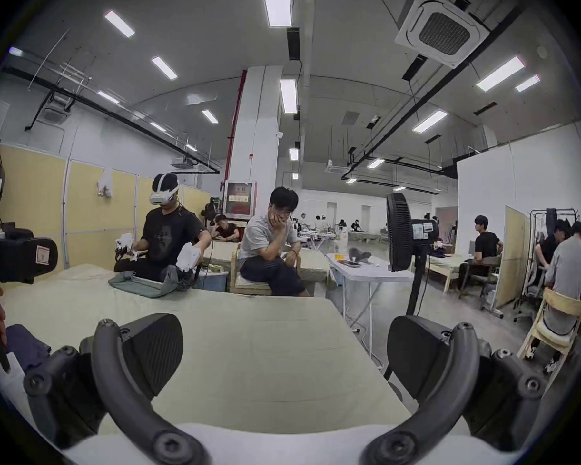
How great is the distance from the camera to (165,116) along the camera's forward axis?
18.069 ft

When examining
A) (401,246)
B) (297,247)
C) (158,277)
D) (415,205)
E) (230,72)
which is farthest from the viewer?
(415,205)

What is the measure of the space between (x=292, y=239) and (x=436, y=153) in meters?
9.932

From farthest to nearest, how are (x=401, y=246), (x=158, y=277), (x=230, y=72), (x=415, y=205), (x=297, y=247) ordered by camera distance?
(x=415, y=205)
(x=230, y=72)
(x=297, y=247)
(x=158, y=277)
(x=401, y=246)

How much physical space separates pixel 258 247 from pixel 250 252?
5.39 inches

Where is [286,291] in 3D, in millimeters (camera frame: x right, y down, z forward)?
(-28, 401, 1215)

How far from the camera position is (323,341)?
639 millimetres

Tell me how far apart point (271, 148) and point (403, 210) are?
3958 mm

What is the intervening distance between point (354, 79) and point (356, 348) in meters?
6.132

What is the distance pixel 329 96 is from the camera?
489.9 cm

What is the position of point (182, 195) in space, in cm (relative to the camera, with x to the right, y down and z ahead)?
(-179.9, -62.0, 268.8)

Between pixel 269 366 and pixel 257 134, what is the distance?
177.77 inches

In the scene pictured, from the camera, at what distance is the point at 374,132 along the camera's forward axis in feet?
22.435

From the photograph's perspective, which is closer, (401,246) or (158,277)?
(401,246)

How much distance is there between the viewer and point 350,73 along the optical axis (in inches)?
144.85

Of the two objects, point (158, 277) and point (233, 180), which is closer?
point (158, 277)

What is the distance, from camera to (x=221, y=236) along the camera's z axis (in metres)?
3.137

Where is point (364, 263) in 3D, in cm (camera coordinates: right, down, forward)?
(46.2, 19.5, 107.7)

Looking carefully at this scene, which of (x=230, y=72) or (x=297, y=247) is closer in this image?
(x=297, y=247)

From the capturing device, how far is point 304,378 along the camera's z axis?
0.445 metres

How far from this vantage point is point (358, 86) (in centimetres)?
417.0

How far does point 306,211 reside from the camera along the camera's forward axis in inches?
365.25

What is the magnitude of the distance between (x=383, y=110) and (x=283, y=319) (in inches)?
283.97
